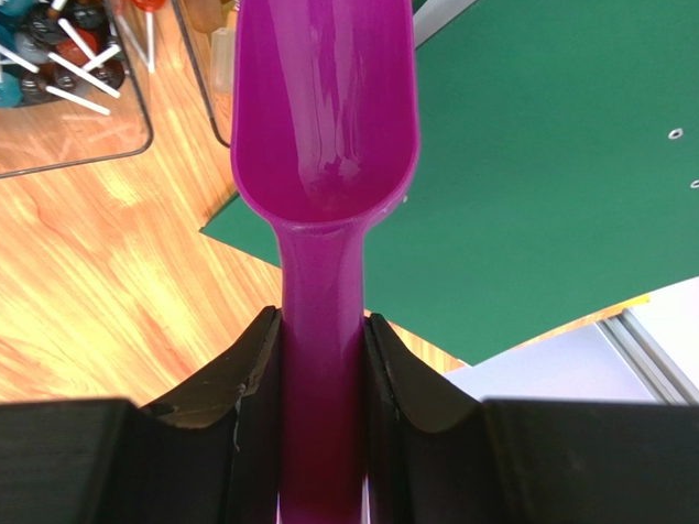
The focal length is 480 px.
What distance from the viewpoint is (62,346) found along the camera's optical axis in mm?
325

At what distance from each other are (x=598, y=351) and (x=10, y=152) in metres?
0.617

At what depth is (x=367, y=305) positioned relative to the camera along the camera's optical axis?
365 millimetres

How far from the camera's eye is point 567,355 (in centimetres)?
59.2

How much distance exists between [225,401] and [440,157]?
0.201 meters

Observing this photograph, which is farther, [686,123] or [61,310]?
[61,310]

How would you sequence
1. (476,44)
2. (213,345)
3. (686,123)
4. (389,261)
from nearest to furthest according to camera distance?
(476,44) < (686,123) < (389,261) < (213,345)

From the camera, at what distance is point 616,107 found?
0.752ft

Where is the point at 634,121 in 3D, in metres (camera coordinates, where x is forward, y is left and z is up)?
(0.237, -0.139, 0.069)

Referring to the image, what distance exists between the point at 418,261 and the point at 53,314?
9.61 inches

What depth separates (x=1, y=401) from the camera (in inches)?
13.77

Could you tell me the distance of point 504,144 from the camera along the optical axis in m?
0.243

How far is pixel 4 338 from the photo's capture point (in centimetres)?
30.4

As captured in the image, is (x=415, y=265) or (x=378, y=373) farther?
(x=415, y=265)

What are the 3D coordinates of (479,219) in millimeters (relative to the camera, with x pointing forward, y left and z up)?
(290, -78, 26)

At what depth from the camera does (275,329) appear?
11.6cm

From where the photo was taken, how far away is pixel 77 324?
0.314 metres

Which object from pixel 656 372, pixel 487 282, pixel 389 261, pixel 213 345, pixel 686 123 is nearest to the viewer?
pixel 686 123

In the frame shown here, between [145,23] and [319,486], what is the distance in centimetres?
19.2

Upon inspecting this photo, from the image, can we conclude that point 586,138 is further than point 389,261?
No

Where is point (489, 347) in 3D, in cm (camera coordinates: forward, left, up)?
(44.5, -12.9, -7.9)

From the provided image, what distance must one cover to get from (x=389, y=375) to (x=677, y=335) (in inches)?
21.87

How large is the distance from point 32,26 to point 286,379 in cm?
16.7
